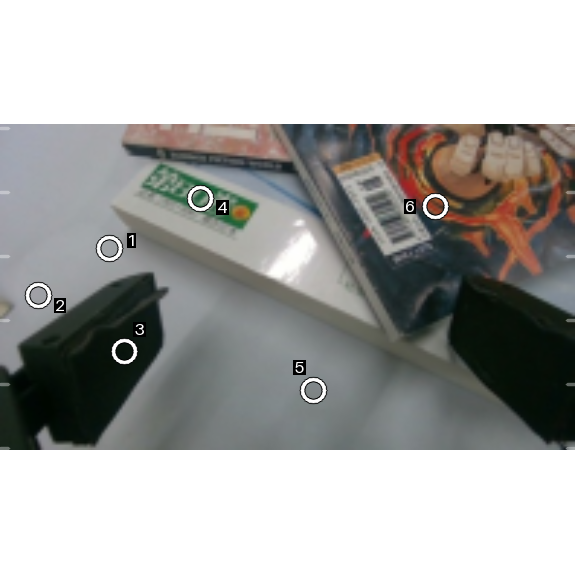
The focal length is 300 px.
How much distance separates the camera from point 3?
Roughly 68 mm.
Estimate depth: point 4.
Roughly 118 mm.
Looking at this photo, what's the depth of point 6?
Roughly 106 mm.
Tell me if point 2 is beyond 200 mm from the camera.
No.
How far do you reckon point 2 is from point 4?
Roughly 77 mm.
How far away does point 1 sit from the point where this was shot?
Roughly 128 mm.
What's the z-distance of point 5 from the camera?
Roughly 108 mm.
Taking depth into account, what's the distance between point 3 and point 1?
Roughly 79 mm.
